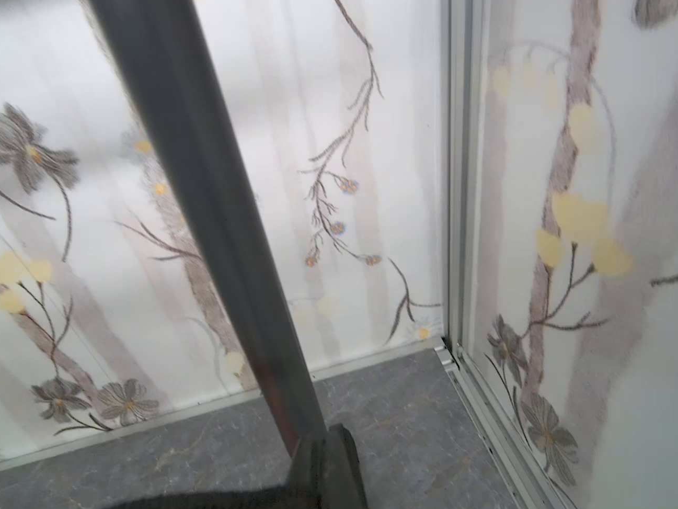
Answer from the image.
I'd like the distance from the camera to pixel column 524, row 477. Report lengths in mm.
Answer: It's roughly 475 millimeters from the lens.
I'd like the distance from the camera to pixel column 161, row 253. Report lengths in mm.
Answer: It's roughly 494 millimeters from the lens.
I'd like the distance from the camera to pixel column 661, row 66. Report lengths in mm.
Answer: It's roughly 234 millimeters from the lens.
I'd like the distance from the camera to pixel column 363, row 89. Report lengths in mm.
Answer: It's roughly 437 millimeters from the lens.
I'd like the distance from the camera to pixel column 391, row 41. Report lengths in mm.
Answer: It's roughly 416 millimeters from the lens.
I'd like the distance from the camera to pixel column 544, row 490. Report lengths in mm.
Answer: It's roughly 466 millimeters from the lens.
